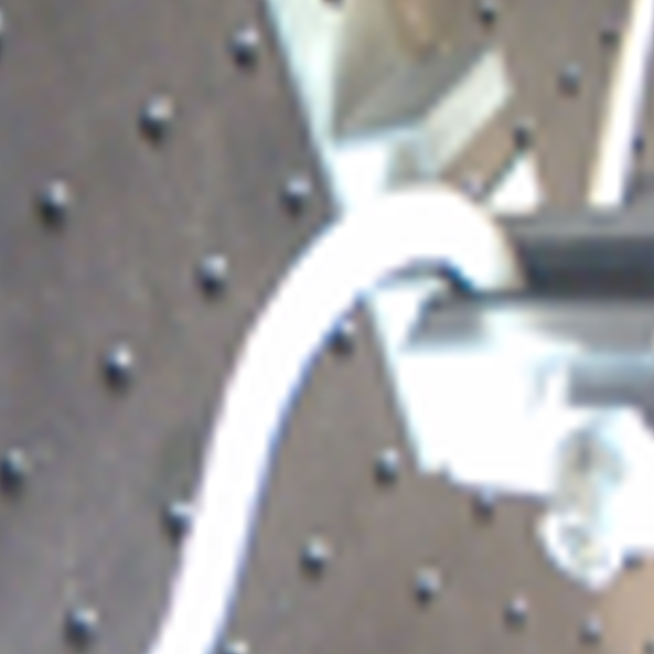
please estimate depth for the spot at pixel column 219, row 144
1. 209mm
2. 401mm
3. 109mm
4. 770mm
1.
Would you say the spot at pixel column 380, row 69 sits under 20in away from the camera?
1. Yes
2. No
1.
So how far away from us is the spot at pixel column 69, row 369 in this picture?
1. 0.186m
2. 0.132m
1.
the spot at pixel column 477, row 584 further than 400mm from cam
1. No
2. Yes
1.
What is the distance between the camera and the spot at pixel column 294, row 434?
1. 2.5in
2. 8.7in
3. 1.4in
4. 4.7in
2.
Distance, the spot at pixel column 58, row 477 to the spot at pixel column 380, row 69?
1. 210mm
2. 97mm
2.
